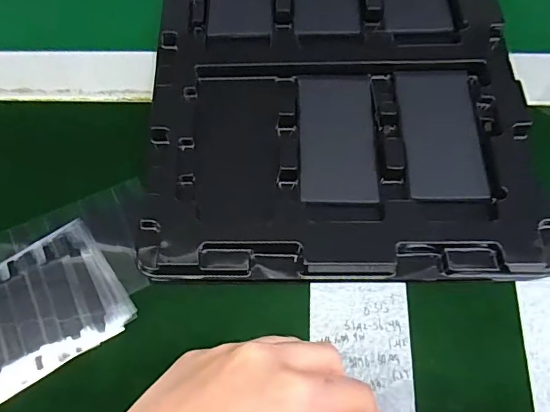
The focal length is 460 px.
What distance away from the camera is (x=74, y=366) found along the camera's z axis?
0.753ft

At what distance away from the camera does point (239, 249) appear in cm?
24.6

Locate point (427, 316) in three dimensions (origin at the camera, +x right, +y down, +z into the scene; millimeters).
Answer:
(80, 59, 245)

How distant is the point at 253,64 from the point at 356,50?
0.220 feet

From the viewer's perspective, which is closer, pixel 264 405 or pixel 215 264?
pixel 264 405

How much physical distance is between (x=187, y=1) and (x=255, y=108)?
0.102 metres

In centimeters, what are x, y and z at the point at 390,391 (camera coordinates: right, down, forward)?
(5.7, 9.3, 22.9)

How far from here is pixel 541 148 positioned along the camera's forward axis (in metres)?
0.284

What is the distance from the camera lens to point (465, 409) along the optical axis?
0.737ft

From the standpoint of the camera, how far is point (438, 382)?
0.757 feet

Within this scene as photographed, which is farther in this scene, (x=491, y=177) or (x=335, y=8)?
(x=335, y=8)

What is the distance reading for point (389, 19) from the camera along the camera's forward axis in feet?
1.059

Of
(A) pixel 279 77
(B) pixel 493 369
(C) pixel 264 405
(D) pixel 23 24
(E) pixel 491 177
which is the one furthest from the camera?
(D) pixel 23 24

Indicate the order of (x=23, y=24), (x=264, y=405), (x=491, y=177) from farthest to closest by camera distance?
1. (x=23, y=24)
2. (x=491, y=177)
3. (x=264, y=405)

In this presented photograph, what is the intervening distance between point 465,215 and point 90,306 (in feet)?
0.680

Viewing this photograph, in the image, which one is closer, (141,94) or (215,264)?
(215,264)

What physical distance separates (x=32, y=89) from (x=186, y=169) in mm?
134

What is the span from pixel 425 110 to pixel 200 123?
0.442 feet

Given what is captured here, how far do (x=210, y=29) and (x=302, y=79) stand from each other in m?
0.075

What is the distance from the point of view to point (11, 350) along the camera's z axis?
0.762ft

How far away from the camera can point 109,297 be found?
9.70 inches

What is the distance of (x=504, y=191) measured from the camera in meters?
0.258

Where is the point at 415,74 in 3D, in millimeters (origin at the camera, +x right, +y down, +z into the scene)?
(87, -81, 302)
